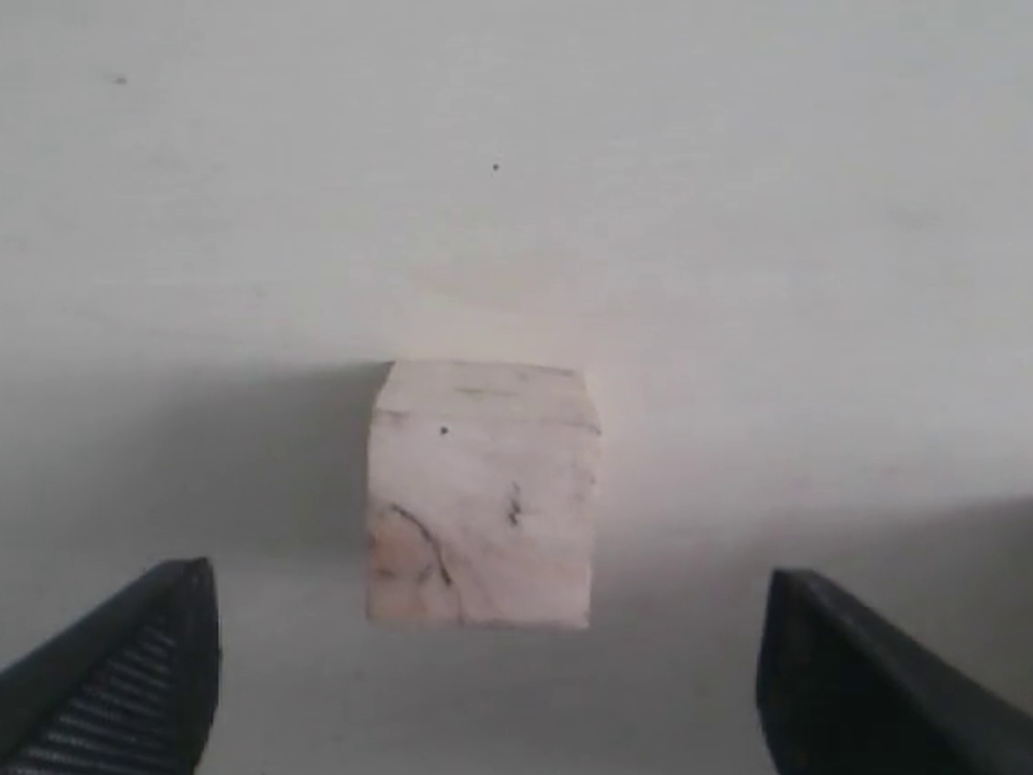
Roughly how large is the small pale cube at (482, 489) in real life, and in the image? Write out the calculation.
True size ≈ 5.2 cm
Opposite edges: (478, 624), (486, 364)
Size in the image = √((486 - 478)² + (624 - 364)²) = 260 px
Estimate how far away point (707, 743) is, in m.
0.210
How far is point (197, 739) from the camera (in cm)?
11.3
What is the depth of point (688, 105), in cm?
17.3
